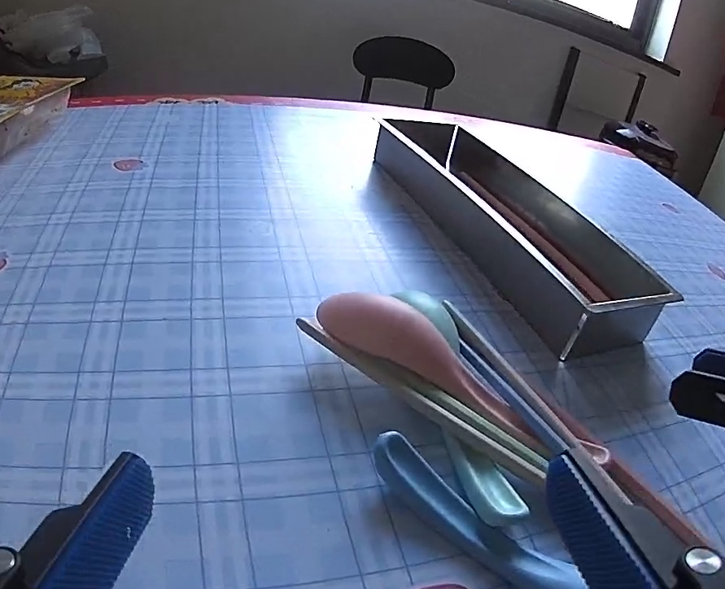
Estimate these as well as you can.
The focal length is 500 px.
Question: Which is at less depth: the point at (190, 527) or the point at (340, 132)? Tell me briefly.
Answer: That's the point at (190, 527).

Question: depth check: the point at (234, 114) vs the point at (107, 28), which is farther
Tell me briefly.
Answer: The point at (107, 28) lies farther out.

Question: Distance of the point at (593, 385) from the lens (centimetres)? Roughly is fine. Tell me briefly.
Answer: 25 cm from the camera.

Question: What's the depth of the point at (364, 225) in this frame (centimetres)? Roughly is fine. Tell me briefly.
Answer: About 34 cm from the camera.

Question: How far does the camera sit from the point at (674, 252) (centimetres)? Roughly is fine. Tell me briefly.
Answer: Roughly 43 cm.

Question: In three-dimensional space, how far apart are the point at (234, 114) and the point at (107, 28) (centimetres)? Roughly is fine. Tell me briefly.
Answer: approx 84 cm

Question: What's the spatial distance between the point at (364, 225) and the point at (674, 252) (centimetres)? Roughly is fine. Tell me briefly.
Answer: Roughly 32 cm.

